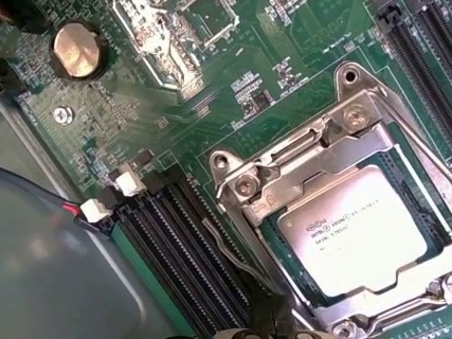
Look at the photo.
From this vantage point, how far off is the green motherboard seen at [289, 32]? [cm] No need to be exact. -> 14
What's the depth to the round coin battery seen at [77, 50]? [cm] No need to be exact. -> 16
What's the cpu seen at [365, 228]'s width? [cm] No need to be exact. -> 4
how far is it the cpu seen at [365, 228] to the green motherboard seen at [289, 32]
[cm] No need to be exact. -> 7
